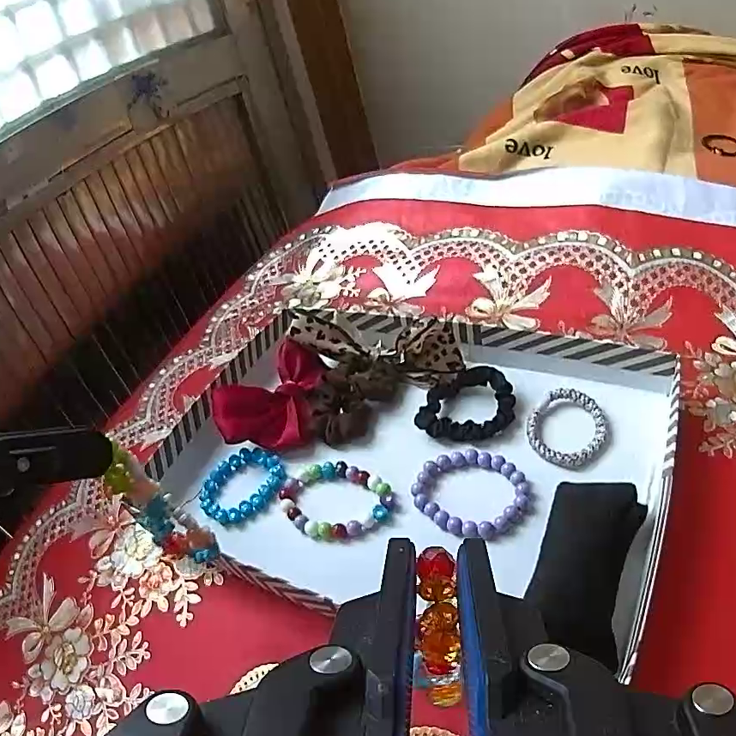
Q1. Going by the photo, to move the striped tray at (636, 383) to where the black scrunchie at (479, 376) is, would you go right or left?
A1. left

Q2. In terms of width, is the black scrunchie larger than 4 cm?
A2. yes

